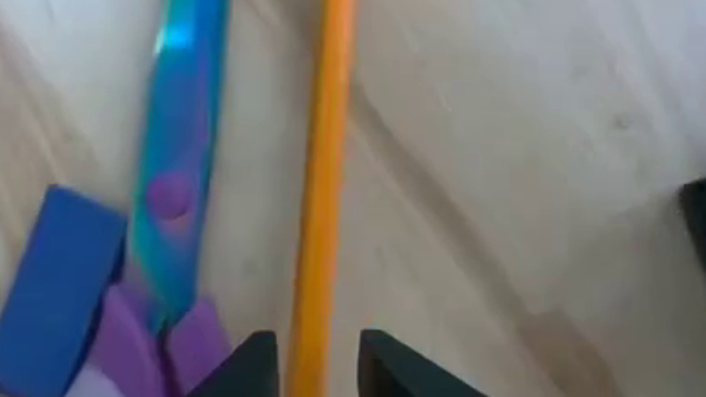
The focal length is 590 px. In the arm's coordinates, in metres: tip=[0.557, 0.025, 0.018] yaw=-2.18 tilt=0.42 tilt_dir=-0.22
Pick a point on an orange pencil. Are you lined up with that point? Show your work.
Orange pencil: pixel (317, 230)
Spot straight below the gripper: (334, 357)
Error right in the image: about -0.004 m
Error up in the image: about 0.025 m
Image right, in the arm's axes = (cos(yaw), sin(yaw)) = (cos(-2.18), sin(-2.18)) = (-0.572, -0.820)
Image up, in the arm's axes = (-sin(yaw), cos(yaw)) = (0.820, -0.572)
Move = error right * image right + error up * image up = -0.004 * (-0.572, -0.820) + 0.025 * (0.820, -0.572) = (0.023, -0.011) m
Target = tip + move = (0.557, 0.025) + (0.023, -0.011) = (0.580, 0.014) m
Length of the move = sqrt(0.023^2 + (-0.011)^2) = 0.025 m
Lined up (within 0.02 m)? 0.025 >= 0.02, so no
